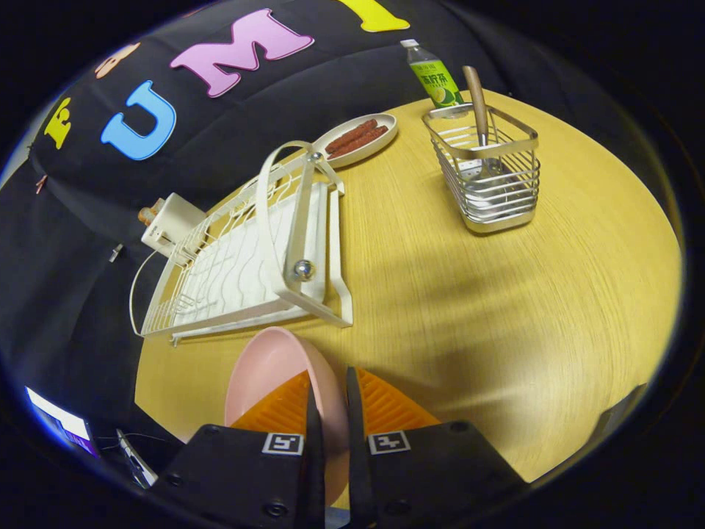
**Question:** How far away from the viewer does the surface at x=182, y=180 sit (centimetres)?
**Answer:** 63.3

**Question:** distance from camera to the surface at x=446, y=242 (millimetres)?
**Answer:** 218

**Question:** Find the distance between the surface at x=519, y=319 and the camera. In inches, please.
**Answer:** 5.8

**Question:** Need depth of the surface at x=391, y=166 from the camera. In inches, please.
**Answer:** 13.1

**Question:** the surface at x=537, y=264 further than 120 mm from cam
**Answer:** yes

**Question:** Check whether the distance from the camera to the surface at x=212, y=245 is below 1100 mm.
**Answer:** yes

